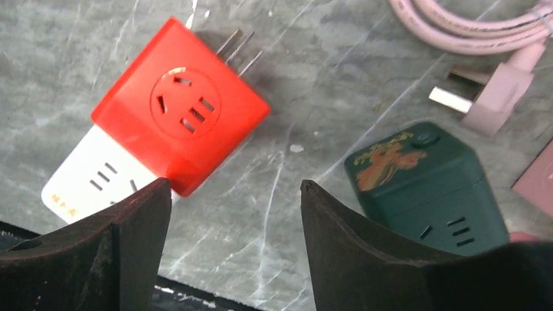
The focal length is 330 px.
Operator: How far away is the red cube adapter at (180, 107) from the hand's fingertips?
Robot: roughly 4.2 centimeters
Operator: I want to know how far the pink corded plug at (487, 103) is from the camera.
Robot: roughly 15.7 centimeters
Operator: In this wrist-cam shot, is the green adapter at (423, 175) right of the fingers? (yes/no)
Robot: yes
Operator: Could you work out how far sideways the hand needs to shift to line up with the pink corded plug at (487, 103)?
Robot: right: 12.1 centimeters
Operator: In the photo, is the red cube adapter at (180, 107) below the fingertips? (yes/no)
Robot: no
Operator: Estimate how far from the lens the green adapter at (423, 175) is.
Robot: roughly 15.0 centimeters
